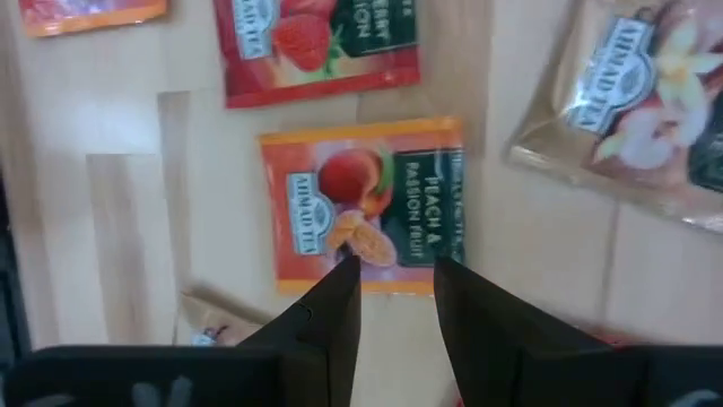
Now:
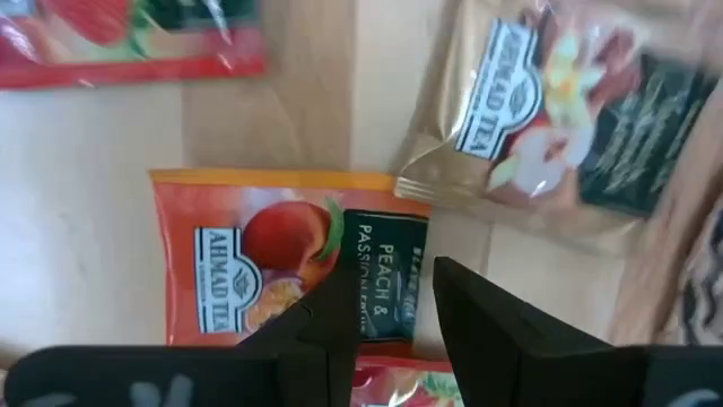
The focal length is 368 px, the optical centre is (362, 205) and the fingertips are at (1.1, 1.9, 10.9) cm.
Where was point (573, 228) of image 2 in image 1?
[685, 205]
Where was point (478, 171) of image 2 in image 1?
[586, 144]
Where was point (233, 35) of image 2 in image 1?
[397, 56]
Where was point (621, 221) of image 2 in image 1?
out of view
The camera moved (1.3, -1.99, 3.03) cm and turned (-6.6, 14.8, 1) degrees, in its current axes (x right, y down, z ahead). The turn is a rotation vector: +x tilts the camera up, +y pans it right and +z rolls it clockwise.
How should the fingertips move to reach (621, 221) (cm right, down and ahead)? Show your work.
Match in image 1: out of view, so can't triangulate
Estimated depth ~ 10.7 cm
Right of the camera = (x - centre x) * depth / focal length = (621 - 362) * 10.7 / 368 = 7.5 cm
Down from the camera = (y - centre y) * depth / focal length = (221 - 205) * 10.7 / 368 = 0.5 cm
From the fingertips = (right, down, depth) - fingertips = (7.5, 0.5, 10.7) - (1.1, 1.9, 10.9) = (6.4, -1.4, -0.2) cm
Between the fingers? no
